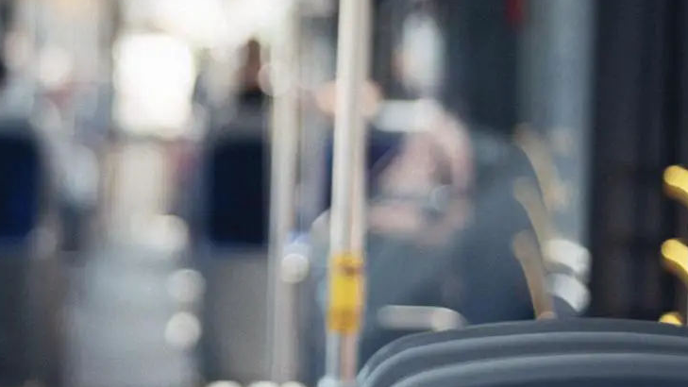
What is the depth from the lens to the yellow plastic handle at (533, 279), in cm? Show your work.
Edge pixels: (521, 231), (549, 318)
Physical size across the line of sight ≈ 31.1 cm
Size in the image = √((549 − 521)² + (318 − 231)²) = 91 px
Focal length ≈ 1290 px
Distance = focal length × physical size ÷ size in the image = 1290 × 31.1 ÷ 91 = 440.9 cm
